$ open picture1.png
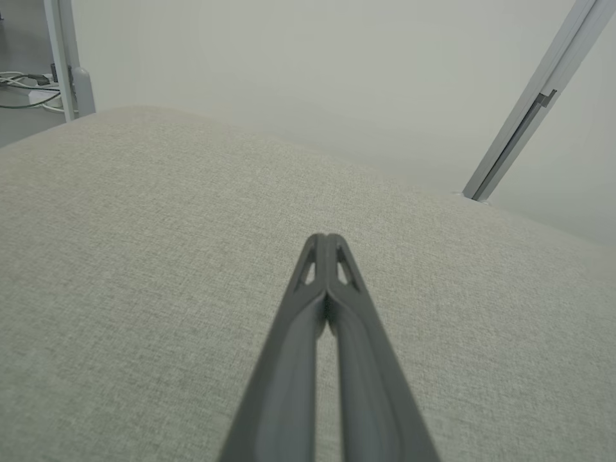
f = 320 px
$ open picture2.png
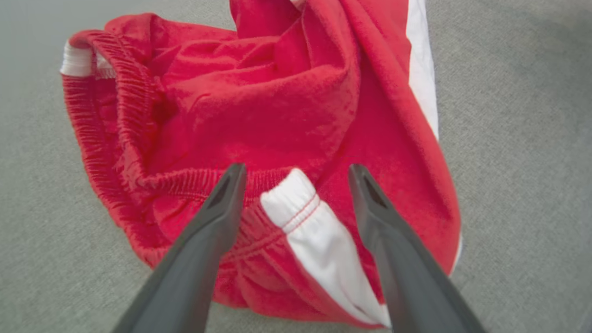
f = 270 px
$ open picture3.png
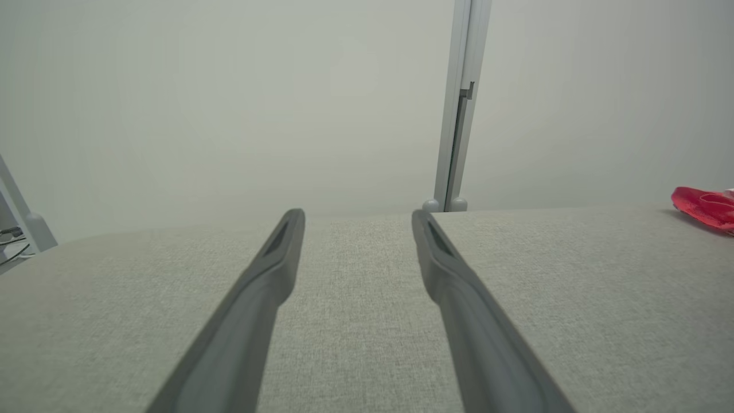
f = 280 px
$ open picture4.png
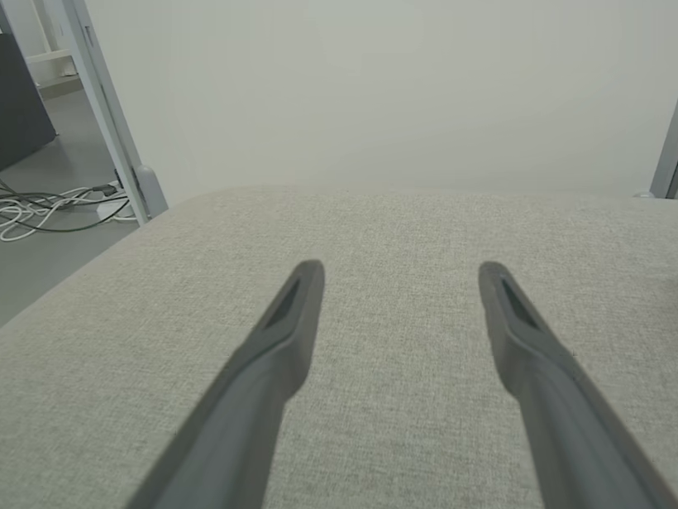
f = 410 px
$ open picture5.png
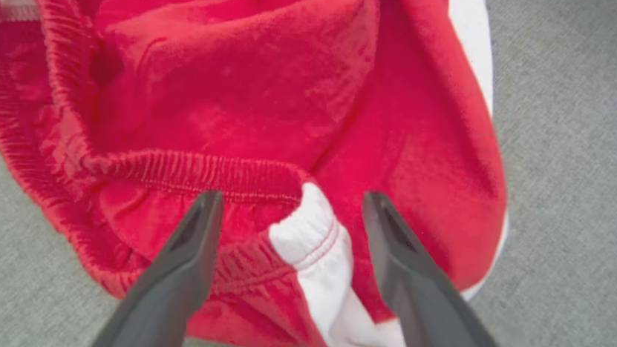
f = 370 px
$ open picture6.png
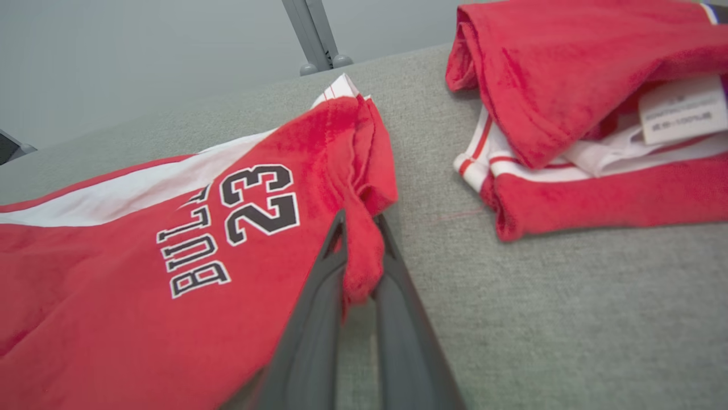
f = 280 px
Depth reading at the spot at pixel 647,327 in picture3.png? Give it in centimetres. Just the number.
19.2

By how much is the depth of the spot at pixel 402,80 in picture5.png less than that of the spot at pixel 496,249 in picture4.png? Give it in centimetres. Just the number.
17.1

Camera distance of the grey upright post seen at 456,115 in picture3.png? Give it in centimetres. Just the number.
59.9

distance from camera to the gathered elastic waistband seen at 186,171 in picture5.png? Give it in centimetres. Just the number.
13.2

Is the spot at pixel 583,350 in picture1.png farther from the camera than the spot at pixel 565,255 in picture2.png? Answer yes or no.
yes

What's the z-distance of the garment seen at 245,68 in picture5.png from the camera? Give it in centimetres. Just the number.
12.0

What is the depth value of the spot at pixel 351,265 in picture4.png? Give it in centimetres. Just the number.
30.2

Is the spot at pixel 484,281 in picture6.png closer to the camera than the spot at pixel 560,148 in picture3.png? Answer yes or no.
yes

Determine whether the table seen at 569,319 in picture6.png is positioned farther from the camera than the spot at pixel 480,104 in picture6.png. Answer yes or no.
no

